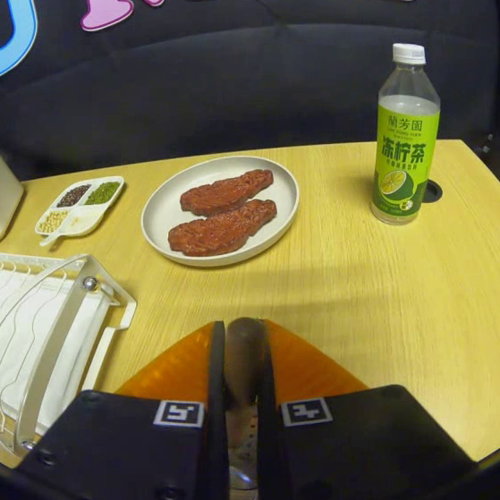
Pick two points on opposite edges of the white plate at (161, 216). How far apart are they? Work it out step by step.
True size ≈ 19.8 cm
Opposite edges: (143, 234), (298, 189)
Size in pixels = √((298 − 143)² + (234 − 189)²) = 161 px
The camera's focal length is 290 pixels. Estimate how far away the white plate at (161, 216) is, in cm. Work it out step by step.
Distance from the camera = focal length × true size / size in pixels = 290 × 19.8 / 161 = 35.7 cm
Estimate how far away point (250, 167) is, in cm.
41.1
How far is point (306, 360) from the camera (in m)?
0.099
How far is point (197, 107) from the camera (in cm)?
53.0
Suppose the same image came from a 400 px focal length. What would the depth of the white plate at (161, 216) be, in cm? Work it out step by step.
Distance from the camera = focal length × true size / size in pixels = 400 × 19.8 / 161 = 49.2 cm
